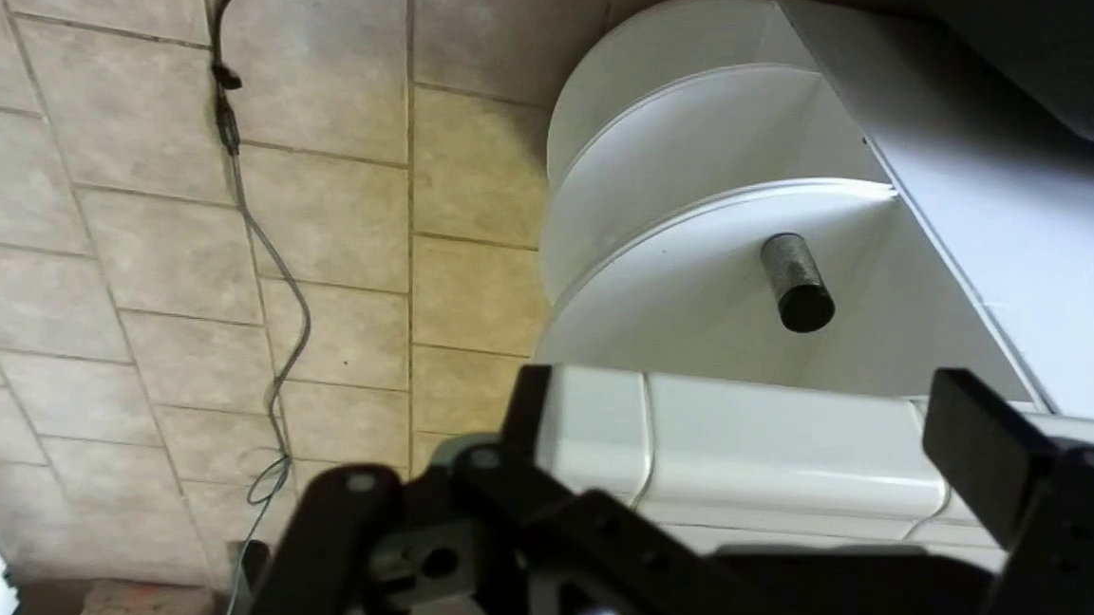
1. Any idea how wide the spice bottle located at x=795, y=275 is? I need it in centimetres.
4 centimetres
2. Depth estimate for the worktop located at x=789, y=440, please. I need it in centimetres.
37 centimetres
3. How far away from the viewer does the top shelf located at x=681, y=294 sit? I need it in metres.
0.68 metres
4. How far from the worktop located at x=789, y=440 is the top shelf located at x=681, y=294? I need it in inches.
13 inches
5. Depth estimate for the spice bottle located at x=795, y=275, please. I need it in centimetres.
60 centimetres
